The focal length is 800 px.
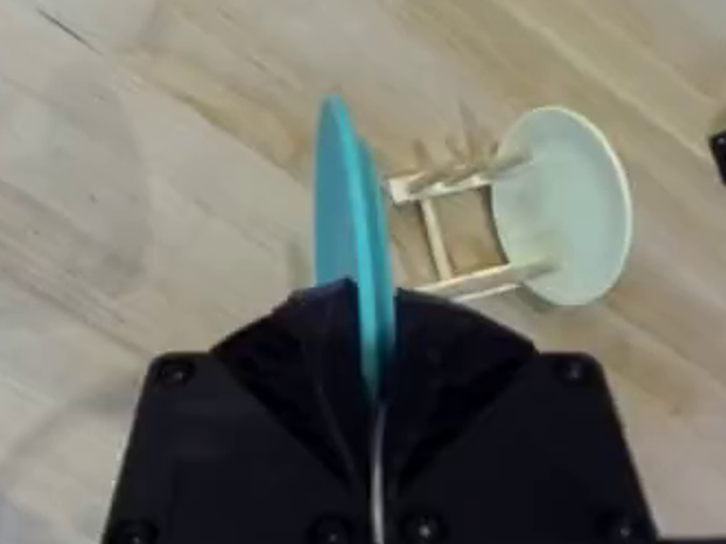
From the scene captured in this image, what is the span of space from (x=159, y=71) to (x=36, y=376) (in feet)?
0.603

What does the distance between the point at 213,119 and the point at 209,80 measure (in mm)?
24

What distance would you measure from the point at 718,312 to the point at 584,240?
18.6 centimetres

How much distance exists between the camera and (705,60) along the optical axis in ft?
1.934

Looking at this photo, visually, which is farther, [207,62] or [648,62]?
[648,62]

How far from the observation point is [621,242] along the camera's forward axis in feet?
1.378

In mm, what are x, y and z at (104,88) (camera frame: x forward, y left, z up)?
(453, 147, 104)

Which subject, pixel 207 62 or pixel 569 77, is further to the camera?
pixel 569 77

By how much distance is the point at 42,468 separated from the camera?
0.422 meters

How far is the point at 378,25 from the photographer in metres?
0.510

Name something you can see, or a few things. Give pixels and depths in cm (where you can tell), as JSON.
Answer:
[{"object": "upright cream plate", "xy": [577, 205], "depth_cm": 44.7}, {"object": "teal plate", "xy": [345, 240]}, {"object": "rack", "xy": [459, 231], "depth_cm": 51.1}]

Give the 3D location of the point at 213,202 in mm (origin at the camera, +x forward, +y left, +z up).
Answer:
(465, 86, 40)

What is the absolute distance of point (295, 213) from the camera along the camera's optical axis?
1.572 feet

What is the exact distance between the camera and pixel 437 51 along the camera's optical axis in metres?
0.521

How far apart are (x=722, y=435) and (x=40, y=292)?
0.453 m

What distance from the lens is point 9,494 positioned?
0.416m

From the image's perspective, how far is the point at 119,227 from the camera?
447mm

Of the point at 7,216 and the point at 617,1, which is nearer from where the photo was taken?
the point at 7,216
